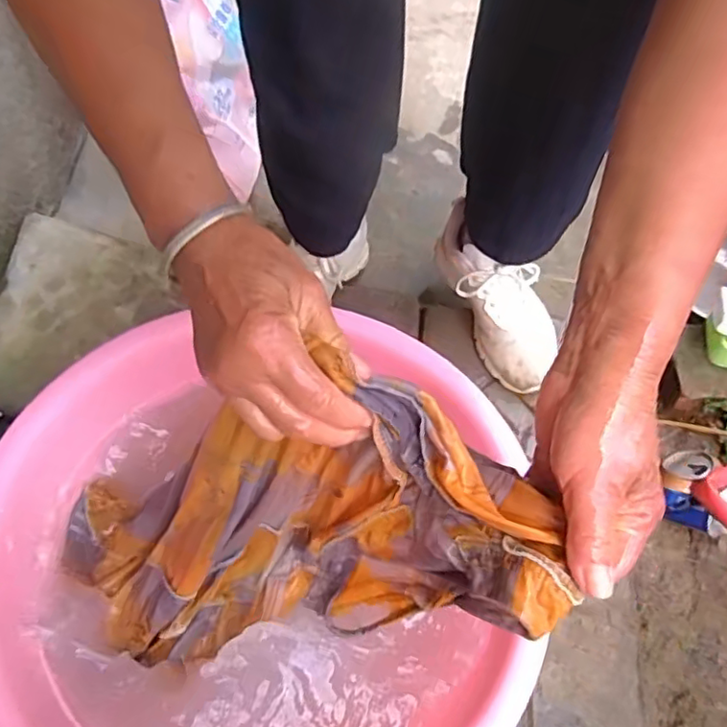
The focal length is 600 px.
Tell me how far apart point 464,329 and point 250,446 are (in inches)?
17.72

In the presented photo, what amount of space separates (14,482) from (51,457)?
40 millimetres

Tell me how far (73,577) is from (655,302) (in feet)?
1.636

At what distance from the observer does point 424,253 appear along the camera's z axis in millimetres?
908

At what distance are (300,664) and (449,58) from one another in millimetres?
1035

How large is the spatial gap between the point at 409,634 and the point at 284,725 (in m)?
0.124

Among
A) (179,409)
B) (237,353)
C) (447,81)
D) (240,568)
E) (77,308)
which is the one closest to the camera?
(237,353)

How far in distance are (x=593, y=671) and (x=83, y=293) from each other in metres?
0.695

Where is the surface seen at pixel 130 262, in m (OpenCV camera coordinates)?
(-0.282, -0.118, 0.742)

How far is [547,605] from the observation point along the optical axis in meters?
0.287

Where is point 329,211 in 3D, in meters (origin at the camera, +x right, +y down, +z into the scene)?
(-0.038, -0.166, 0.697)

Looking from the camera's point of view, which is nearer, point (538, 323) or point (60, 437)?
point (60, 437)

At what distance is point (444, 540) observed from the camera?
350 mm

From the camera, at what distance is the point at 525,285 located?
2.396 ft

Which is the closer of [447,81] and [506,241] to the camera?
[506,241]

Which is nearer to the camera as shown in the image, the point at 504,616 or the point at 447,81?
the point at 504,616

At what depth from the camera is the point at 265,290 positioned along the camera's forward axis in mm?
292

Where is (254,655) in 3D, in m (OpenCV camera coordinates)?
(-0.087, 0.235, 0.457)

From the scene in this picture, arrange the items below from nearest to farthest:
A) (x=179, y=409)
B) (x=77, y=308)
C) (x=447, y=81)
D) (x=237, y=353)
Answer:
(x=237, y=353)
(x=179, y=409)
(x=77, y=308)
(x=447, y=81)

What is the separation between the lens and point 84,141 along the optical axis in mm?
866

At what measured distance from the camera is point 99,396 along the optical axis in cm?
55.1

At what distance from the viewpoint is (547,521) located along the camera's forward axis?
310 mm

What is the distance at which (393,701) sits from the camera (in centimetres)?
45.3
